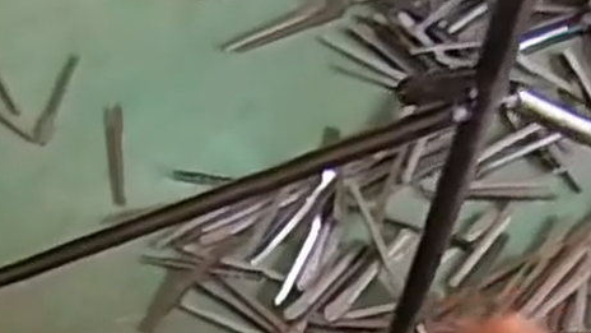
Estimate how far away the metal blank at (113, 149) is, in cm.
55.8
